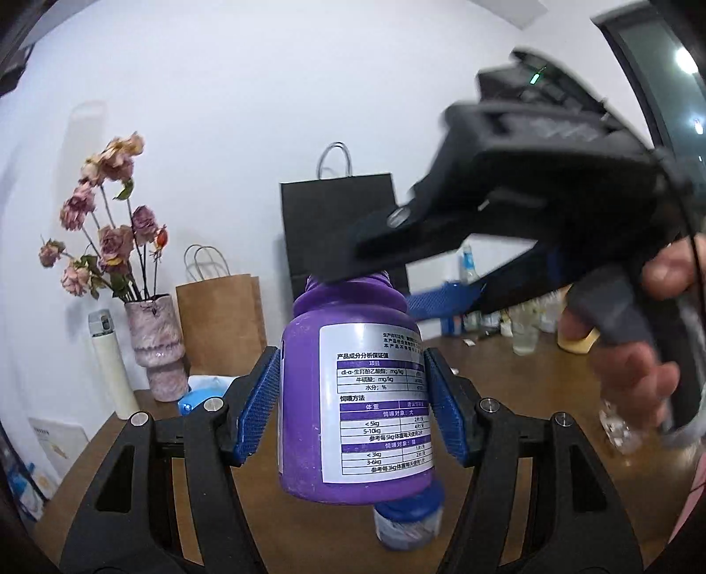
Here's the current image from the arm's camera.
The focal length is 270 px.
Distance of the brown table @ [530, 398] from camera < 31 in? Yes.
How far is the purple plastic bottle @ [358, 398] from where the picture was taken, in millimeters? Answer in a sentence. The camera sees the purple plastic bottle @ [358, 398] at a depth of 76 mm.
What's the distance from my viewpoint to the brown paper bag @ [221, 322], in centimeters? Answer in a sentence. The estimated depth of the brown paper bag @ [221, 322] from the camera is 53.5 cm.
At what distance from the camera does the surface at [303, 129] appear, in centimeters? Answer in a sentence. Looking through the camera, the surface at [303, 129] is about 63.0 cm away.
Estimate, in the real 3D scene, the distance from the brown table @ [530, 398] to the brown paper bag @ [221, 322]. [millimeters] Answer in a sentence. The direct distance between the brown table @ [530, 398] and the brown paper bag @ [221, 322] works out to 620 mm.
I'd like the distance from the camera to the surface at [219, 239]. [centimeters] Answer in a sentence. Measured from the camera, the surface at [219, 239] is 58.9 cm away.
